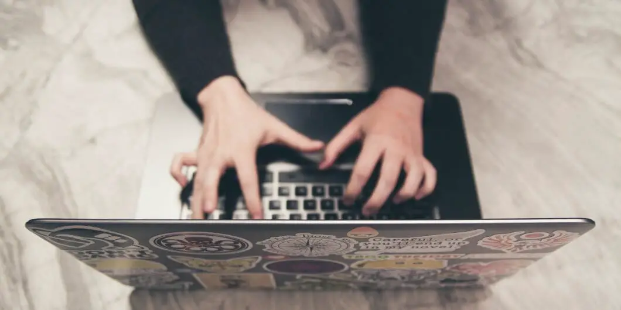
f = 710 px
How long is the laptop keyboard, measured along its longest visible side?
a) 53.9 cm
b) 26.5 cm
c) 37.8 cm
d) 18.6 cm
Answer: b
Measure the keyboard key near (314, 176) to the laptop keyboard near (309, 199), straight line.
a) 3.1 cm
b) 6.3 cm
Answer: a
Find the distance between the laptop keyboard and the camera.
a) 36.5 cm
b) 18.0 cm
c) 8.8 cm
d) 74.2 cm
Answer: d
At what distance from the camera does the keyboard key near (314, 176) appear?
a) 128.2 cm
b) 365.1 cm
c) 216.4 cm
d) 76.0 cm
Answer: d
